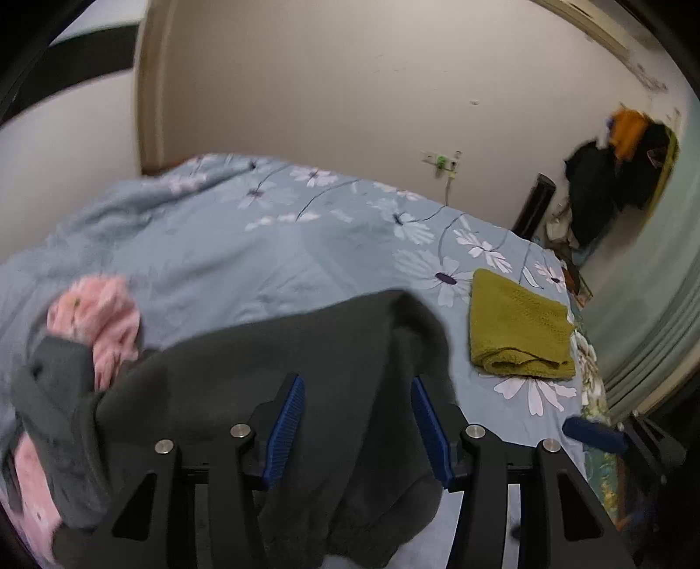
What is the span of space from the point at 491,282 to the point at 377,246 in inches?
9.90

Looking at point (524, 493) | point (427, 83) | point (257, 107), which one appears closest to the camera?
point (524, 493)

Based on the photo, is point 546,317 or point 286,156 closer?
point 546,317

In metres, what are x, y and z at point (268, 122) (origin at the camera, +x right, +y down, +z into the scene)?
(-0.635, -1.367, 1.599)

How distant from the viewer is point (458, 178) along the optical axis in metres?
1.58

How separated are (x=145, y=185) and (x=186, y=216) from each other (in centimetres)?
17.8

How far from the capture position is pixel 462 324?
18.33 inches

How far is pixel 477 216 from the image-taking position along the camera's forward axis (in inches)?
66.97

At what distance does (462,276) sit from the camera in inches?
22.54

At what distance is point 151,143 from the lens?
5.708 feet

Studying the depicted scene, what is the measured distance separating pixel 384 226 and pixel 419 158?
1.28m

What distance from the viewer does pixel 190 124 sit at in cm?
165.9

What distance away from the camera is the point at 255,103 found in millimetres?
1495

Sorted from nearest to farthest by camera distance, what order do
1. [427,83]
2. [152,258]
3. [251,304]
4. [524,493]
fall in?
[524,493] → [251,304] → [152,258] → [427,83]

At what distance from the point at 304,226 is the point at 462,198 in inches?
64.83

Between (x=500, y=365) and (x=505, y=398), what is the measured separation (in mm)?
57

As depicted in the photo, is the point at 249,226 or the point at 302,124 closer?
the point at 249,226

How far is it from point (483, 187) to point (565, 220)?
662mm

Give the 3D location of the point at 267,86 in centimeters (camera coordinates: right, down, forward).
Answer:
(-62.1, -159.7, 139.3)

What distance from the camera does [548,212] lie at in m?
1.46

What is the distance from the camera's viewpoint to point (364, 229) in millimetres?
521

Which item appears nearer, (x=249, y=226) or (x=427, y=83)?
(x=249, y=226)

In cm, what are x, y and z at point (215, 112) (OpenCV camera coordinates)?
(-113.2, -159.1, 156.8)
